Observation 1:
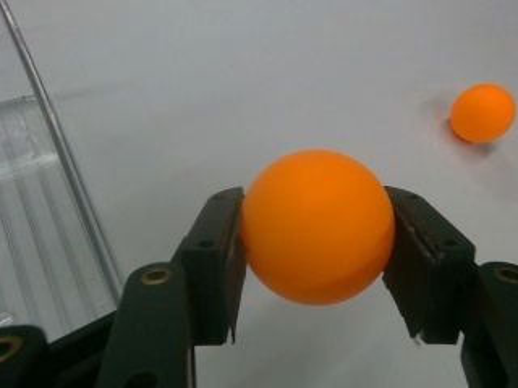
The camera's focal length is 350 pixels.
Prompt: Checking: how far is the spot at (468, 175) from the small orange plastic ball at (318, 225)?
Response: The spot at (468, 175) and the small orange plastic ball at (318, 225) are 21.0 centimetres apart.

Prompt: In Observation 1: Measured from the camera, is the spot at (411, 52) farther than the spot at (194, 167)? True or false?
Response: true

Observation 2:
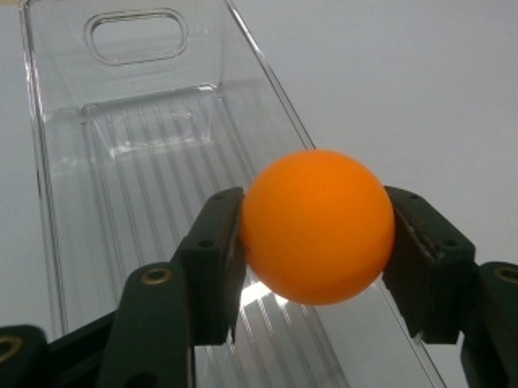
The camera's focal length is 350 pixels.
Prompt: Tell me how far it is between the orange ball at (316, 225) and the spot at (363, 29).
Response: The distance from the orange ball at (316, 225) to the spot at (363, 29) is 29.9 centimetres.

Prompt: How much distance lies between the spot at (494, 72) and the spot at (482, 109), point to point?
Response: The real-world distance between the spot at (494, 72) and the spot at (482, 109) is approximately 5.6 centimetres.

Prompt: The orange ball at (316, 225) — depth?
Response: The picture puts the orange ball at (316, 225) at a depth of 6.8 centimetres.

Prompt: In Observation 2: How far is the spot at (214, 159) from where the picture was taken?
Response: Along the camera's viewing axis, the spot at (214, 159) is 22.5 centimetres out.

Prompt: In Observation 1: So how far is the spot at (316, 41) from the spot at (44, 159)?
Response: Taking depth into account, the spot at (316, 41) and the spot at (44, 159) are 21.0 centimetres apart.

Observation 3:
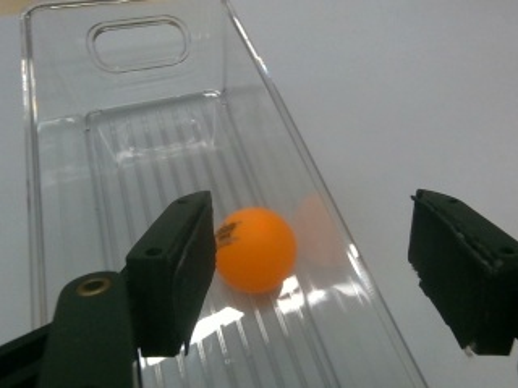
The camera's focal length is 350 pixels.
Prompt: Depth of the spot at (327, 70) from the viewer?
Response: The distance between the lens and the spot at (327, 70) is 27.7 centimetres.

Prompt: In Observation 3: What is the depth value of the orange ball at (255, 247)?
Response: Relative to the camera, the orange ball at (255, 247) sits at a depth of 15.8 centimetres.

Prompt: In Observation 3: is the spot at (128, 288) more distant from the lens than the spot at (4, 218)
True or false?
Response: false

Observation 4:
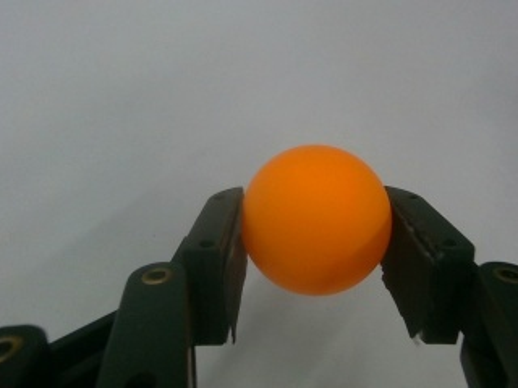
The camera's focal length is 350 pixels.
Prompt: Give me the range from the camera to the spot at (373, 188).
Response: The spot at (373, 188) lies at roughly 7.6 centimetres from the camera.

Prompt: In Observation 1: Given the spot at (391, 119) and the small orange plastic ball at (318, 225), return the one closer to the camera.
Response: Between the spot at (391, 119) and the small orange plastic ball at (318, 225), the one that comes first in depth is the small orange plastic ball at (318, 225).

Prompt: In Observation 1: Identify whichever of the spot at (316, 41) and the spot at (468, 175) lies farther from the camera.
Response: Between the spot at (316, 41) and the spot at (468, 175), the one lying at greater depth is the spot at (316, 41).

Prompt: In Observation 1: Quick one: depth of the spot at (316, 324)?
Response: The range from the camera to the spot at (316, 324) is 17.0 centimetres.

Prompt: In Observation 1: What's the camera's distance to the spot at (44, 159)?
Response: Measured from the camera, the spot at (44, 159) is 19.4 centimetres away.

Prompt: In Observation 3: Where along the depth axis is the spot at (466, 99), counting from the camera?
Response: From the lens, the spot at (466, 99) is about 27.2 centimetres away.

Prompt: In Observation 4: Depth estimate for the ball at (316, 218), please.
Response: Seen from the camera, the ball at (316, 218) lies at a depth of 6.8 centimetres.

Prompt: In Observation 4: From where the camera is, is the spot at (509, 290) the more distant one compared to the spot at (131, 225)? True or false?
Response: false

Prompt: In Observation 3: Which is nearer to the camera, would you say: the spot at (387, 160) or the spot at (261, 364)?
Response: Measured from the camera, the closer of the spot at (387, 160) and the spot at (261, 364) is the spot at (261, 364).

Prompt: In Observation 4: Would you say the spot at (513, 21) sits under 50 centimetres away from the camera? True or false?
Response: true

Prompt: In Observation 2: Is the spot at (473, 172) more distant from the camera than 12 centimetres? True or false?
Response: true

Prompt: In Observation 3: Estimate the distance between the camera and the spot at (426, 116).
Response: The spot at (426, 116) lies at roughly 25.8 centimetres from the camera.

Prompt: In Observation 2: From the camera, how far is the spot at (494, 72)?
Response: The z-distance from the camera to the spot at (494, 72) is 30.2 centimetres.

